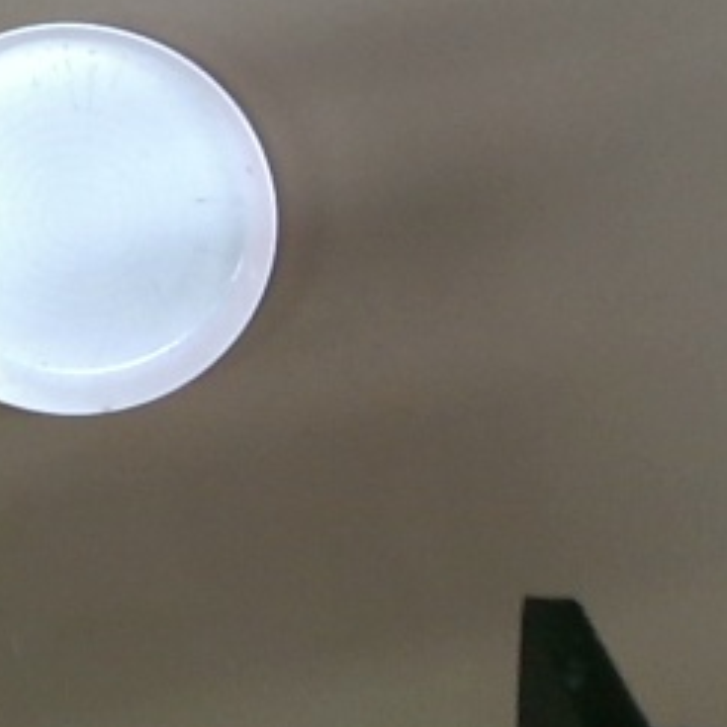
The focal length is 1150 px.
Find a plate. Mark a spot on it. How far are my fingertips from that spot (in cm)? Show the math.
Where the fingertips would meet: at (196, 625), depth ~ 16.4 cm
Plate: at (69, 209), depth ~ 53.5 cm
Ahead = object depth - fingertip depth = 53.5 - 16.4 = 37.1 cm
Right of the fingertips ~ -8.3 cm
Down from the fingertips ~ -5.9 cm
Straight-line distance = sqrt(ahead**2 + right**2 + down**2) = sqrt(37.1**2 + (-8.3)**2 + (-5.9)**2) = 38.5 cm
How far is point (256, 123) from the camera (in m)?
0.53
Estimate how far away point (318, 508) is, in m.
0.59
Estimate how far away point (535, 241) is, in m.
0.56
